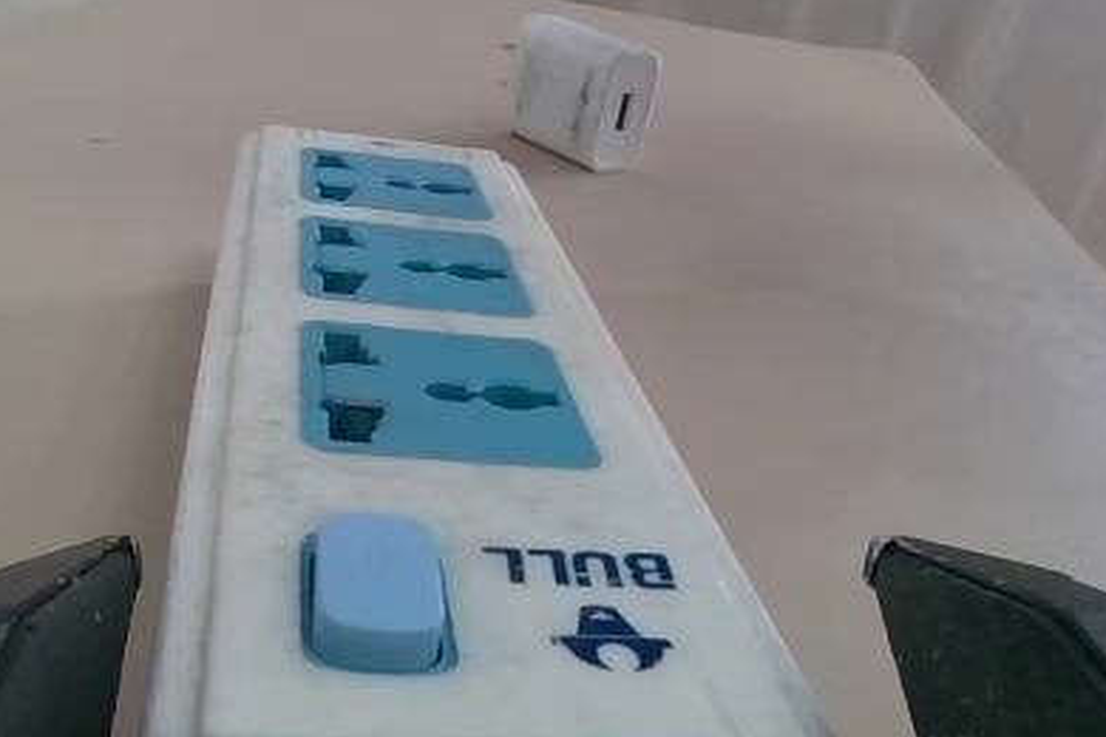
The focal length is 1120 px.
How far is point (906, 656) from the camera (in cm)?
10.0
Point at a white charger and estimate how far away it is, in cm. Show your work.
Position in the image: (585, 80)
Opposite edges: (515, 78), (650, 110)
Span in pixels = sqrt((650 - 515)^2 + (110 - 78)^2) = 139 px
True span ≈ 4.3 cm
Distance = focal length * true span / span in pixels = 1120 * 4.3 / 139 = 34.6 cm
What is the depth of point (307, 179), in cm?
19.4
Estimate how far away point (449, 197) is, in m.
0.20
